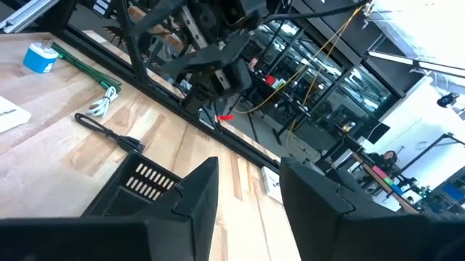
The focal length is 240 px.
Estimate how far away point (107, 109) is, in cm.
44.4
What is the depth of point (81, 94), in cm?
42.4
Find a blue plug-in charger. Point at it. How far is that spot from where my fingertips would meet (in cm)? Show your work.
Where the fingertips would meet: at (254, 169), depth ≈ 10.9 cm
Blue plug-in charger: at (41, 56), depth ≈ 38.5 cm
Forward = object depth - fingertip depth = 38.5 - 10.9 = 27.6 cm
Right of the fingertips ≈ -32.3 cm
Down from the fingertips ≈ -13.6 cm
Straight-line distance = sqrt(forward^2 + right^2 + down^2) = sqrt(27.6^2 + (-32.3)^2 + (-13.6)^2) = 44.6 cm
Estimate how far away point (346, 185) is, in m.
3.187
